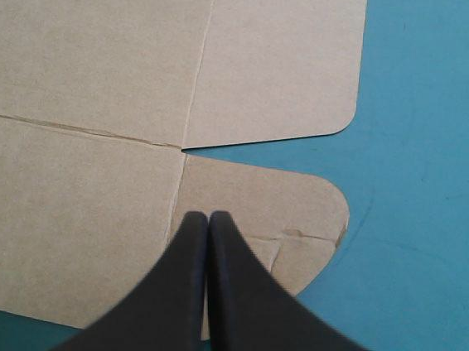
How far across, left or right, is the box at [64, 79] from the jaws? (Unit: mm) Number only. Positive means right. -87
Gripper vs the box at [64, 79] in the camera picture: move up or move down to point straight at it? up
